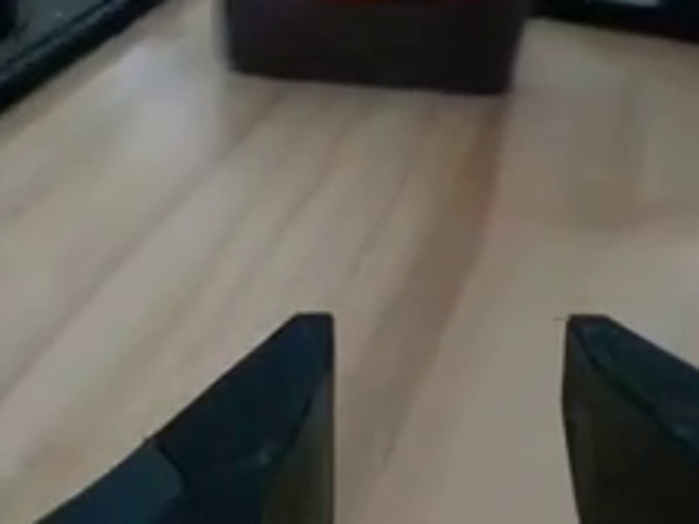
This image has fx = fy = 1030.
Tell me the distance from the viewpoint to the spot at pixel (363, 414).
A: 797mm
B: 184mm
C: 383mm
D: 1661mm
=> C
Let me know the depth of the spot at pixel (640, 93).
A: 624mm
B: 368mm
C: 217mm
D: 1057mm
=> A
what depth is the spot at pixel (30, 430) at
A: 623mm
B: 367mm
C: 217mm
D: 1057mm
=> B
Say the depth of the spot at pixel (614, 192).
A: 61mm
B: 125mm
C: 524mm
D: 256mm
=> C
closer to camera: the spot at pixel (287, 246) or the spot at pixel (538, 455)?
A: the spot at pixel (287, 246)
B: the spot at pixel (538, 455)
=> B
